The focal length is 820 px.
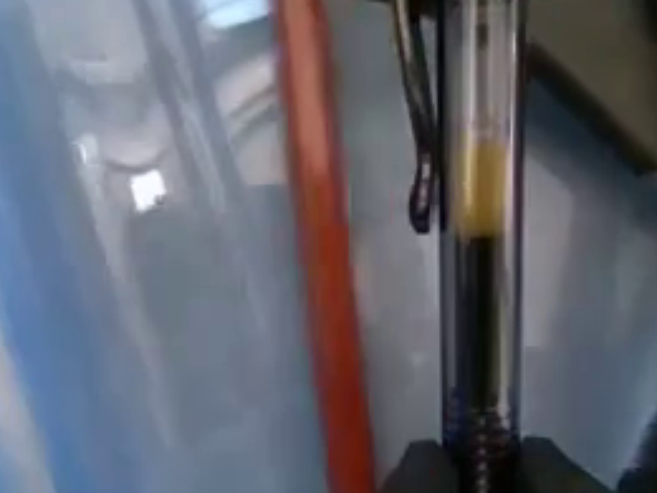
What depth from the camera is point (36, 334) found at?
11.8 centimetres

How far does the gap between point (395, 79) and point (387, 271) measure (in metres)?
0.028

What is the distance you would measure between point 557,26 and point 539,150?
0.021 metres

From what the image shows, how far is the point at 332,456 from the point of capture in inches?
4.71

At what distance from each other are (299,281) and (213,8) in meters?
0.041

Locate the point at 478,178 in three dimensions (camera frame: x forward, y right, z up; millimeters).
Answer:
(88, 16, 7)

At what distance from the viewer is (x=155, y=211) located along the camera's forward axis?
0.121 metres

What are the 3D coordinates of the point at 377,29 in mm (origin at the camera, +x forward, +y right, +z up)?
(122, 7, 31)

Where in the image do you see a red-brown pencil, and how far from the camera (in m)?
[314,241], 0.120 m

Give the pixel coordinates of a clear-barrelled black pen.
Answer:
[471,163]

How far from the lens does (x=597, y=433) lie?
12.9cm

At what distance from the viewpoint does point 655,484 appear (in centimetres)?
11.6

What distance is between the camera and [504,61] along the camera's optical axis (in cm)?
8.7

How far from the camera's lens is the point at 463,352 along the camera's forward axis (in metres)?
0.091

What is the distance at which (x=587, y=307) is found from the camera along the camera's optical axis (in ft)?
0.426
